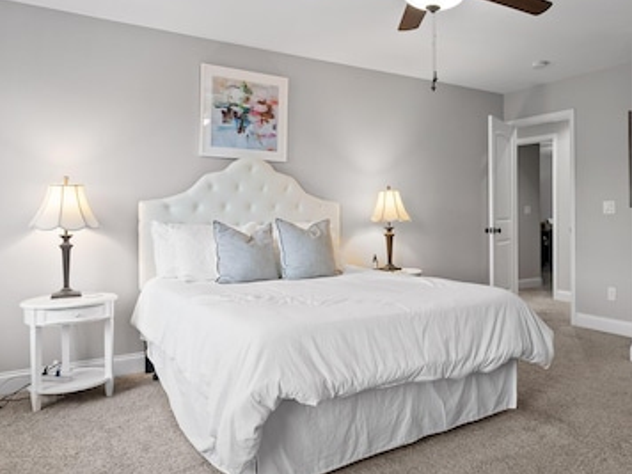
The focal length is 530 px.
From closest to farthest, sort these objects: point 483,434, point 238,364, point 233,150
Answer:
point 238,364 → point 483,434 → point 233,150

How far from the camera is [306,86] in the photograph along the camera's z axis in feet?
15.0

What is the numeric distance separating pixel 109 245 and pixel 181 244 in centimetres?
54

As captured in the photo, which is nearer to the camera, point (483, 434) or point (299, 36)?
point (483, 434)

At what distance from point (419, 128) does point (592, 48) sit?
172cm

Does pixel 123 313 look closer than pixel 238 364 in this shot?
No

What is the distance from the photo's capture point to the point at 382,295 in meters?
2.80

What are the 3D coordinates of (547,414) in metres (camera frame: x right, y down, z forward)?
(1.27, 0.97, 2.80)

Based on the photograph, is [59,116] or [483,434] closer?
[483,434]

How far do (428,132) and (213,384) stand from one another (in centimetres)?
371

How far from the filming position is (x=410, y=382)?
242 centimetres

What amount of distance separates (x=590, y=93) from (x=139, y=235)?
4158 millimetres

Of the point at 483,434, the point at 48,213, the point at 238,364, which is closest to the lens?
the point at 238,364

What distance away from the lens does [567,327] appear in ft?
16.4

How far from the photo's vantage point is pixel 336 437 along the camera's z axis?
91.2 inches

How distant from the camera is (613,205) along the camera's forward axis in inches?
185

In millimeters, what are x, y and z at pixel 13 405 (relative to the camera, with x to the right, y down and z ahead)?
(-1726, 973, 3426)

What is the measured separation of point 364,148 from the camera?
193 inches

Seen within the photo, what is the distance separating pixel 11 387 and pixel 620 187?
4.99m

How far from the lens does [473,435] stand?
258 cm

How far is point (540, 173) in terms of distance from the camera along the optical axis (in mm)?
8098

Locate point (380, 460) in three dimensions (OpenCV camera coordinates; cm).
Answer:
(30, 99, 239)

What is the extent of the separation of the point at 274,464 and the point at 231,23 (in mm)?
2936
